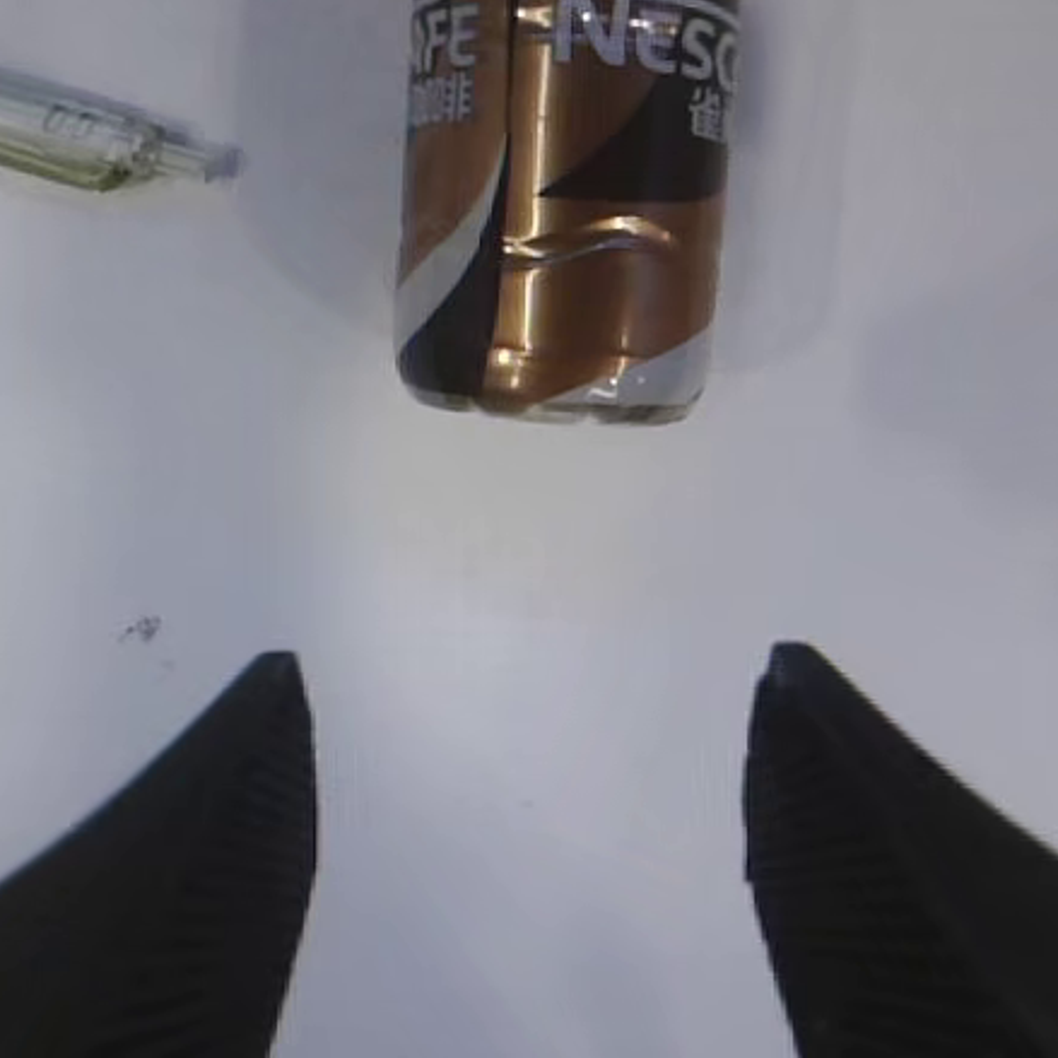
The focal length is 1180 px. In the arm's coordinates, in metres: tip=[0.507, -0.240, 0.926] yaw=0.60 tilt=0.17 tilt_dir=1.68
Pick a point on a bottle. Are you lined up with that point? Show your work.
Bottle: at (572, 27)
Where the gripper would land: (462, 379)
Gap right in the picture ≈ 0.017 m
Gap up in the picture ≈ 0.069 m
Picture right, in the arm's axes = (cos(yaw), sin(yaw)) = (cos(0.60), sin(0.60)) = (0.825, 0.565)
Picture up, in the arm's axes = (-sin(yaw), cos(yaw)) = (-0.565, 0.825)
Move = gap right × picture right + gap up × picture up = 0.017 × (0.825, 0.565) + 0.069 × (-0.565, 0.825) = (-0.025, 0.067) m
Target = tip + move = (0.507, -0.240) + (-0.025, 0.067) = (0.482, -0.173) m
Distance to move = √((-0.025)² + 0.067²) = 0.072 m
Lined up (within 0.02 m)? 0.072 ≥ 0.02, so no
